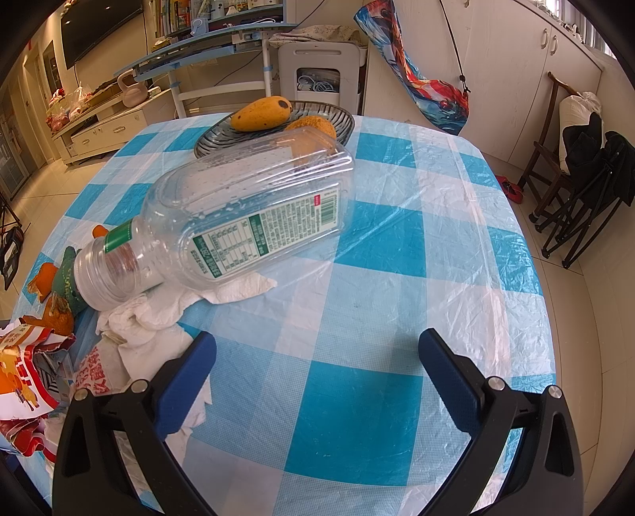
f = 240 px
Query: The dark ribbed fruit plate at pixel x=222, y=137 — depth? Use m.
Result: 0.212 metres.
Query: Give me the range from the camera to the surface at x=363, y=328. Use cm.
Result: 11.5 centimetres.
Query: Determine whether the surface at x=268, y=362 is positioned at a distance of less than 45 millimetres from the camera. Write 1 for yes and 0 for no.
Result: 0
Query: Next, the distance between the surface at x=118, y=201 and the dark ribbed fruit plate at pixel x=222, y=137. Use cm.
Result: 12.6 centimetres.
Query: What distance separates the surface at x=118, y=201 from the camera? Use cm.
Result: 17.6 centimetres.
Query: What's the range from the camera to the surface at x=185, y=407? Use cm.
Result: 6.9 centimetres.
